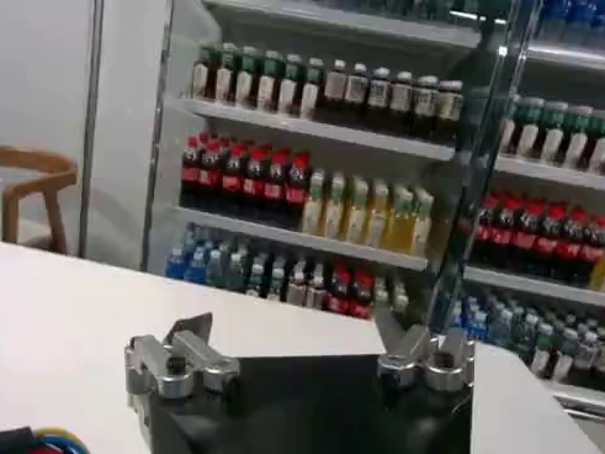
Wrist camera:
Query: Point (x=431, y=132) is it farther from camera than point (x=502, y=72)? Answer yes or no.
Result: Yes.
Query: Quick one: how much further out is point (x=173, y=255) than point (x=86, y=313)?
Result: Roughly 0.93 meters farther from the camera.
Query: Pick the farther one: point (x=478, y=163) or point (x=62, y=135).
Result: Point (x=62, y=135), it's more distant.
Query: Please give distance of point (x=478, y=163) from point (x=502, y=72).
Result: Looks like 0.25 meters.
